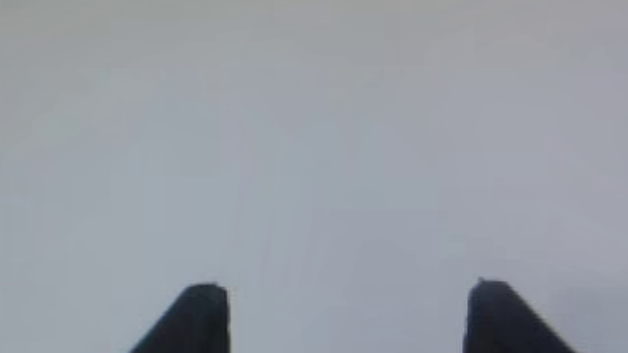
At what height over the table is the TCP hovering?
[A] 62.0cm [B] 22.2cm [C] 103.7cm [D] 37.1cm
[B] 22.2cm
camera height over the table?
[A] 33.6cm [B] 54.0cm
[A] 33.6cm
